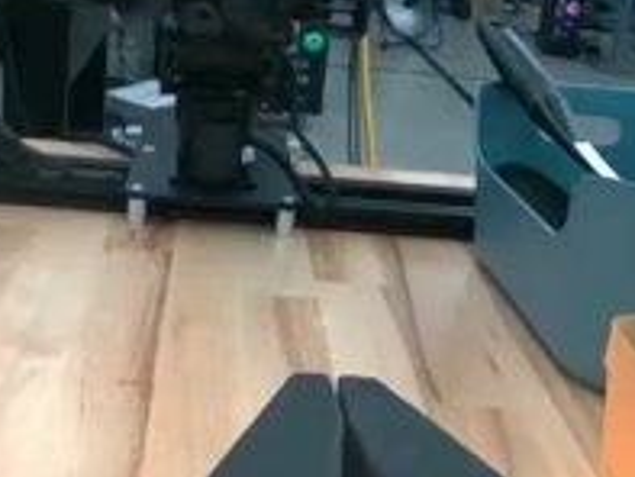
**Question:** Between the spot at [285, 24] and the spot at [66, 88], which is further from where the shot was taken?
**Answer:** The spot at [66, 88] lies farther out.

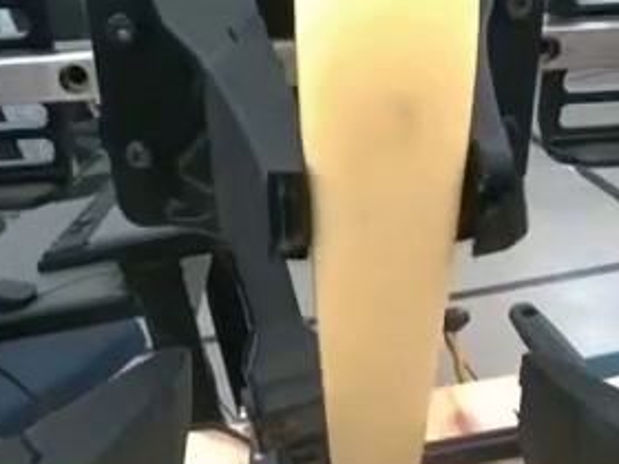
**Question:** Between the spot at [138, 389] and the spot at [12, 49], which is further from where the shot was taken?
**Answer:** The spot at [12, 49] lies farther out.

